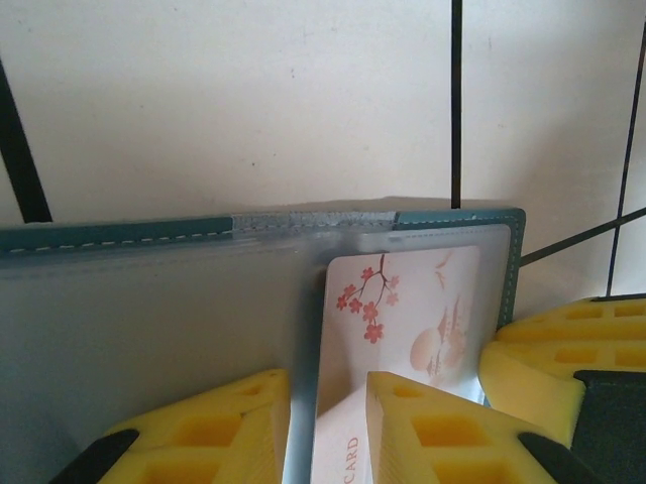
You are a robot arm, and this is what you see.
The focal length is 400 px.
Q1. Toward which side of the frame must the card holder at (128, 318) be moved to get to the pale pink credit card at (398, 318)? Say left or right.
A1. right

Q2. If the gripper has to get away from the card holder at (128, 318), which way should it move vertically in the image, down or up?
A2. down

